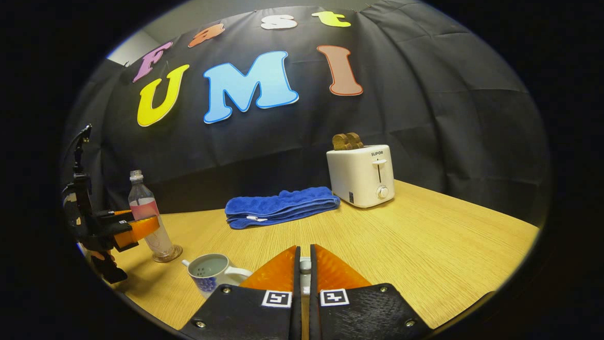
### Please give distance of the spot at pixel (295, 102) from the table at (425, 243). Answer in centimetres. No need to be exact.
Approximately 62 cm.

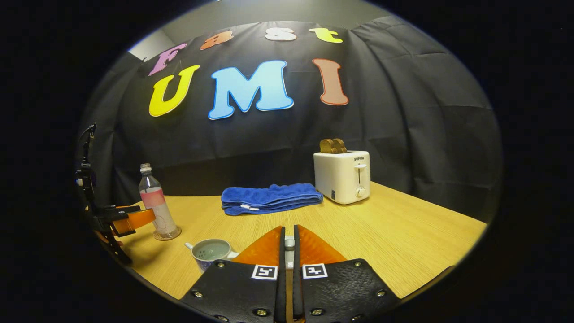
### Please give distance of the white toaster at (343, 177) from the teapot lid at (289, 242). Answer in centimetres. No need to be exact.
Approximately 31 cm.

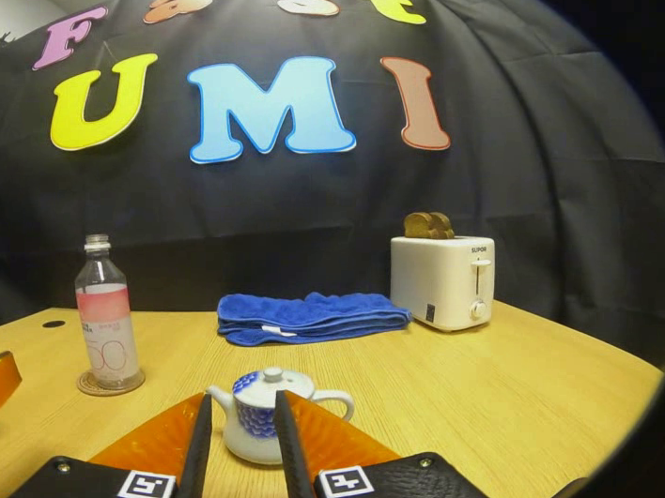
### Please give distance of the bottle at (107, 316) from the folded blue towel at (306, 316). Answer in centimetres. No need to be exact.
Approximately 32 cm.

